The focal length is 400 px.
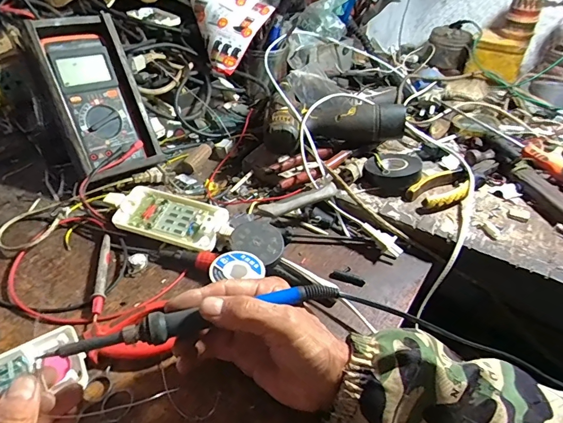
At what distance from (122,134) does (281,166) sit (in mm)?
221

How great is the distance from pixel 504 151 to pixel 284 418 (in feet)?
1.59

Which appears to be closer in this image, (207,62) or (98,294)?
(98,294)

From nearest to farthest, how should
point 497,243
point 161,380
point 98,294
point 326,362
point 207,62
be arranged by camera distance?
1. point 326,362
2. point 161,380
3. point 98,294
4. point 497,243
5. point 207,62

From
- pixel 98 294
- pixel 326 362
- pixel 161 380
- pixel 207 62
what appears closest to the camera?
pixel 326 362

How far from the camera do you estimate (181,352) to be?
302 mm

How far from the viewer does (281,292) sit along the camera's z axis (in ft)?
1.04

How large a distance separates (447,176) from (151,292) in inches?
16.20

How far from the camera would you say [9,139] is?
585 millimetres

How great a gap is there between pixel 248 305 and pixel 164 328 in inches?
2.47

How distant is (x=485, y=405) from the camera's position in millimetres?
307

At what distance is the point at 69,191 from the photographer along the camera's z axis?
536 mm

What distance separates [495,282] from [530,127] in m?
0.35

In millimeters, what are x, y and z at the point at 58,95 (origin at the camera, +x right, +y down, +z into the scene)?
(-273, -142, 494)

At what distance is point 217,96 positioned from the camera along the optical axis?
74.9 centimetres

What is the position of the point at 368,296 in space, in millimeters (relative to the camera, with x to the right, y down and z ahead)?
(94, 92, 436)

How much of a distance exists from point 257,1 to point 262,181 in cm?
36.0

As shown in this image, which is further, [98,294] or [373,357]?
[98,294]

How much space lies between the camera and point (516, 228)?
0.50 m

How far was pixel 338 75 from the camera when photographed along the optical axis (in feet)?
2.57

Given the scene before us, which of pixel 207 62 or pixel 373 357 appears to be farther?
pixel 207 62

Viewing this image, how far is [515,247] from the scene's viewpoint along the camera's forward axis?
0.47m

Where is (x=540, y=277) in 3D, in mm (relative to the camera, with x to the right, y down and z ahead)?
(281, 72, 439)
